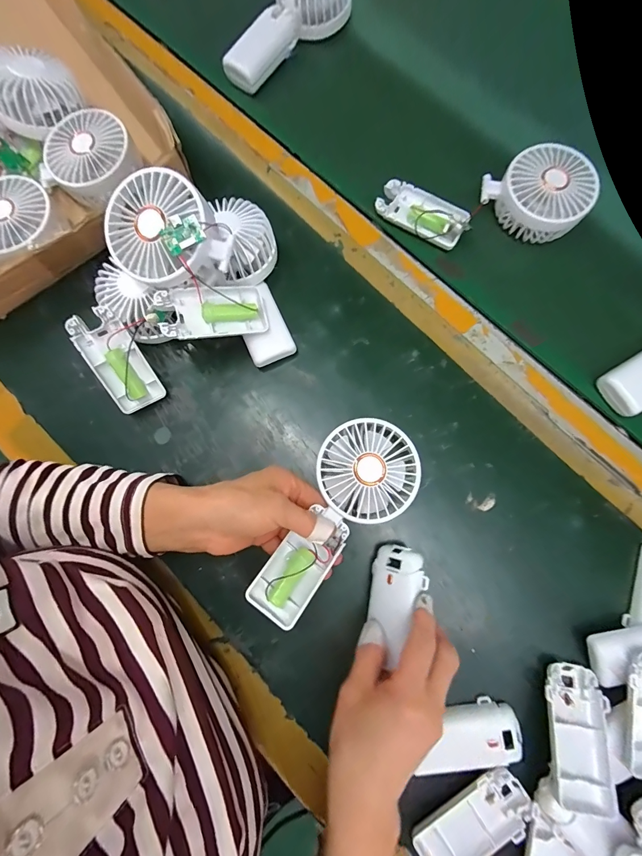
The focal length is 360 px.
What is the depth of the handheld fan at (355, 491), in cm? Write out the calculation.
Opposite edges: (405, 433), (246, 599)
Actual size: about 19.2 cm
Size in the image = sqrt((405 - 246)^2 + (599 - 433)^2) = 230 px
Distance from the camera = focal length * actual size / size in the image = 360 * 19.2 / 230 = 30.1 cm
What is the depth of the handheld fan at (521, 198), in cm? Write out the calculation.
Opposite edges: (379, 217), (594, 166)
Actual size: about 22.3 cm
Size in the image = sqrt((594 - 379)^2 + (217 - 166)^2) = 221 px
Distance from the camera = focal length * actual size / size in the image = 360 * 22.3 / 221 = 36.3 cm
